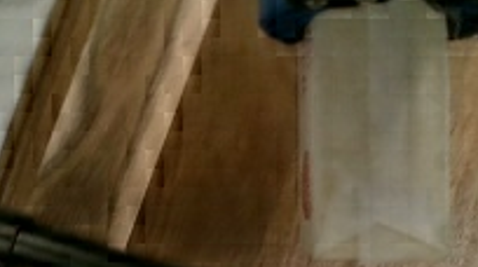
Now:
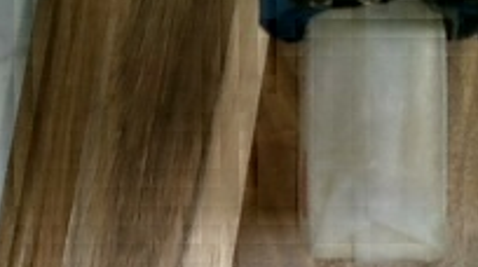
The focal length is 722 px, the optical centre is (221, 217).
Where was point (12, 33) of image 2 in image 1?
out of view
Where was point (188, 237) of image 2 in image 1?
out of view
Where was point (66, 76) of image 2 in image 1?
out of view
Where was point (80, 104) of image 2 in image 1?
out of view
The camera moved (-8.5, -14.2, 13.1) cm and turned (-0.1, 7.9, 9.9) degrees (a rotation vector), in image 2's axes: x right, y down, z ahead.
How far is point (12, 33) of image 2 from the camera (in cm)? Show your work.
Same point in image 1: out of view, so can't triangulate
Estimated depth ≈ 29.7 cm
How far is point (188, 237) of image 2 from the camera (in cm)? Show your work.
Same point in image 1: out of view, so can't triangulate
Estimated depth ≈ 27.6 cm
